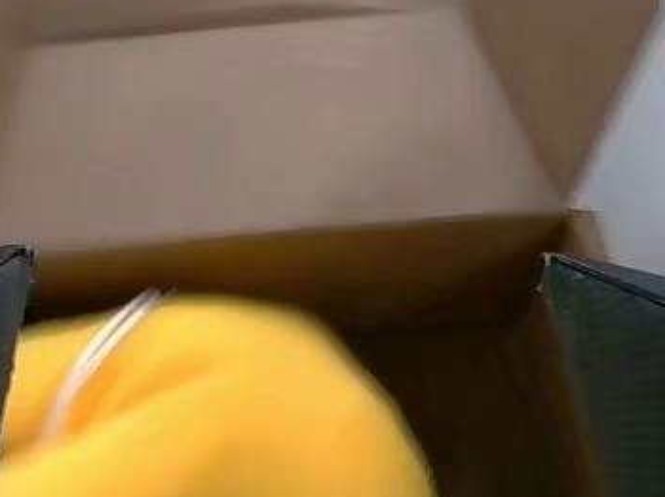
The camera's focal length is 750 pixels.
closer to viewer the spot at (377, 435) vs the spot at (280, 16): The spot at (377, 435).
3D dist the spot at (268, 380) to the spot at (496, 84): 11.1 cm.
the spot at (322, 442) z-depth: 14.6 cm.
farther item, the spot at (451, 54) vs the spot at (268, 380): The spot at (451, 54).
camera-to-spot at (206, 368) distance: 15.2 cm.
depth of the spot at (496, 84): 21.3 cm.
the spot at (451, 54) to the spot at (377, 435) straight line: 12.1 cm.
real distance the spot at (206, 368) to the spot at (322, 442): 2.7 cm.
